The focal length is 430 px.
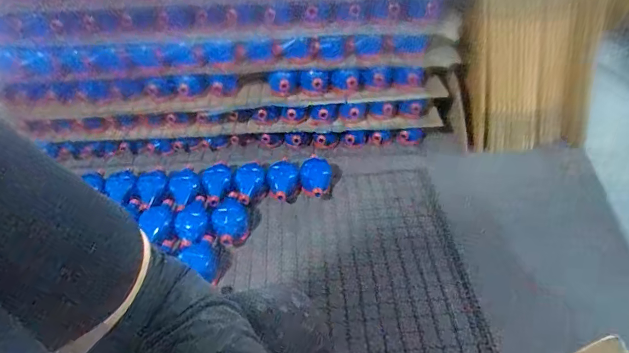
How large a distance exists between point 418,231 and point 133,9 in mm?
894

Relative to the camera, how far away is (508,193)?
1.113 metres

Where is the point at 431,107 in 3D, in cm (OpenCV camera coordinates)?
(33.9, -20.1, 126.4)

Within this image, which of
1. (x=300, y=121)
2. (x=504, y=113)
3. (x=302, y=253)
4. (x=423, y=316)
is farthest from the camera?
(x=504, y=113)

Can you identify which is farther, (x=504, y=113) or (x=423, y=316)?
(x=504, y=113)

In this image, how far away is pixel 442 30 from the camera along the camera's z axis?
114.4 centimetres

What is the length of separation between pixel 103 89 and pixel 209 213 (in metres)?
0.501

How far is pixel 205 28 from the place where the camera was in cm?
110.3

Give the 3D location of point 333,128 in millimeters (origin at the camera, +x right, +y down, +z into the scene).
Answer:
(56, -140, 1262)

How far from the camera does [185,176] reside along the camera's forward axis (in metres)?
1.126

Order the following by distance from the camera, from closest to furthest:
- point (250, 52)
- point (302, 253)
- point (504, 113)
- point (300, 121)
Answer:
1. point (302, 253)
2. point (250, 52)
3. point (300, 121)
4. point (504, 113)

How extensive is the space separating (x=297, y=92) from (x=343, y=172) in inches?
10.36

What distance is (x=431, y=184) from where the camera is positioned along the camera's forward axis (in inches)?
46.06

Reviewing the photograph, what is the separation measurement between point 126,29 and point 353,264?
0.812m

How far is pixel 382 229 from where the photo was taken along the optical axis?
42.01 inches

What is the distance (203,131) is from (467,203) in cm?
75.8

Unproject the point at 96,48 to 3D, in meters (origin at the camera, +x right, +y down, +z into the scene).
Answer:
(-0.562, -0.329, 1.121)

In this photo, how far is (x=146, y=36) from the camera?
1117 millimetres

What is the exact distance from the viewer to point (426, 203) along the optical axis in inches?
44.78

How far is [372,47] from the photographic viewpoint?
3.890 ft

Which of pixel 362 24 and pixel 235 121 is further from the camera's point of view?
pixel 235 121

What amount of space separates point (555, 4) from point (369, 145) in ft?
1.918

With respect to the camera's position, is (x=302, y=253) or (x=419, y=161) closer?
(x=302, y=253)
